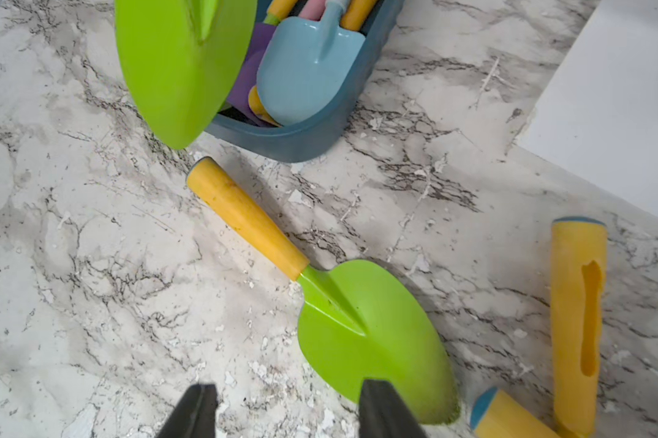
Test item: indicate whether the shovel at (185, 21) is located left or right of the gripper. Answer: Left
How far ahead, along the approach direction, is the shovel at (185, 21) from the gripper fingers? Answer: Approx. 0.131 m
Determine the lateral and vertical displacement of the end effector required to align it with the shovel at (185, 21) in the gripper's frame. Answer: Left: 0.042 m / up: 0.063 m
